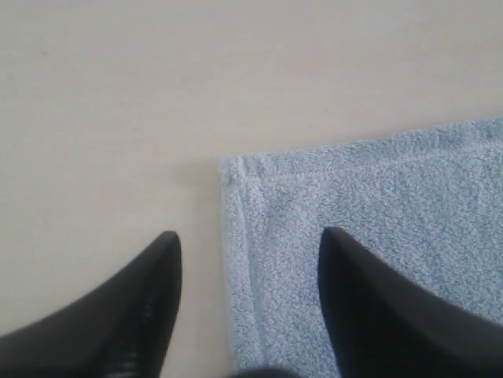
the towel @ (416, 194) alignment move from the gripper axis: Right by 4.5 inches, down by 1.5 inches.
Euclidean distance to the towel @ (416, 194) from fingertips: 7.4 inches.
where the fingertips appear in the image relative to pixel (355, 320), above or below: Above.
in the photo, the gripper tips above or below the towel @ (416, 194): Below.
